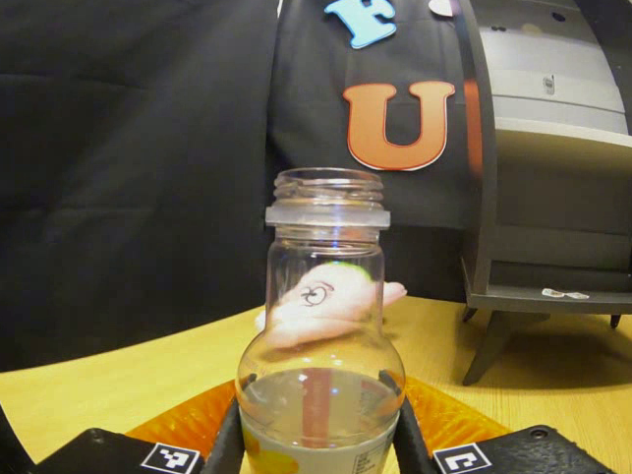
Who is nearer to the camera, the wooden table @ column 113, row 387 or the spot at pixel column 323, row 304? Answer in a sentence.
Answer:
Comparing how far the wooden table @ column 113, row 387 and the spot at pixel column 323, row 304 are from the camera, the nearer is the spot at pixel column 323, row 304.
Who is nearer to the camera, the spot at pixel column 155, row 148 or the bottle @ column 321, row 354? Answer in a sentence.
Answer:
Comparing how far the spot at pixel column 155, row 148 and the bottle @ column 321, row 354 are from the camera, the nearer is the bottle @ column 321, row 354.
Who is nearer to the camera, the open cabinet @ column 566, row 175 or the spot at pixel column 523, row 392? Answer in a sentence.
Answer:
Comparing how far the open cabinet @ column 566, row 175 and the spot at pixel column 523, row 392 are from the camera, the nearer is the spot at pixel column 523, row 392.
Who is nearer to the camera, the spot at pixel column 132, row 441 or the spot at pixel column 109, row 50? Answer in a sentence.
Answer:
Comparing how far the spot at pixel column 132, row 441 and the spot at pixel column 109, row 50 are from the camera, the nearer is the spot at pixel column 132, row 441.
